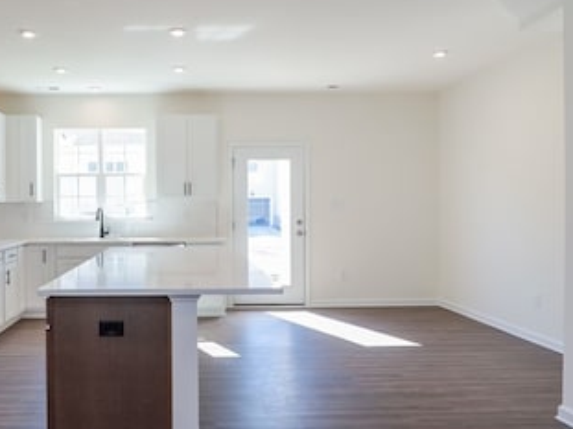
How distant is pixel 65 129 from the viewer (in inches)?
242

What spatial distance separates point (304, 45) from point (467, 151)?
8.91ft

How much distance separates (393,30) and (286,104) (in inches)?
96.4

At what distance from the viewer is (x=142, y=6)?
3.42m

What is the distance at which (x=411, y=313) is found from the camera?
6.53 m

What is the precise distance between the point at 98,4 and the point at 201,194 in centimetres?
311

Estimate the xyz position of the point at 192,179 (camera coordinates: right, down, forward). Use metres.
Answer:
(-1.15, -0.42, 6.18)

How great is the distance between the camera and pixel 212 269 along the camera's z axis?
2.92m

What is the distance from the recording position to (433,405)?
3616 millimetres

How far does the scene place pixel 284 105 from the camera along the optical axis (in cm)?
667

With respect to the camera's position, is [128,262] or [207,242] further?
[207,242]

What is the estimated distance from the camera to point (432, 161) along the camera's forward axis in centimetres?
707

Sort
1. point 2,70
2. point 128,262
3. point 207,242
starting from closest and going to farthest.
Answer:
point 128,262 → point 2,70 → point 207,242

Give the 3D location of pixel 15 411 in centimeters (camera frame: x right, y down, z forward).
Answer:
(-169, 123, 305)

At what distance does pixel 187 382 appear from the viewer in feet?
8.10

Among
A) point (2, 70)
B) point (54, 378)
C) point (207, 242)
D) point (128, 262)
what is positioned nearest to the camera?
point (54, 378)

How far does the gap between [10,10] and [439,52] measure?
3725 mm

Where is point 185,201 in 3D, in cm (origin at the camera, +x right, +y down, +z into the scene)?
(-127, -16, 636)

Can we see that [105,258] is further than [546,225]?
No

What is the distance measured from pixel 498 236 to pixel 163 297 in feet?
14.4

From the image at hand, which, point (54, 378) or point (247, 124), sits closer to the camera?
point (54, 378)

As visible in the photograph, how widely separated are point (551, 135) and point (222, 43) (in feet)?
9.72

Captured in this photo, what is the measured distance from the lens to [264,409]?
3345 mm
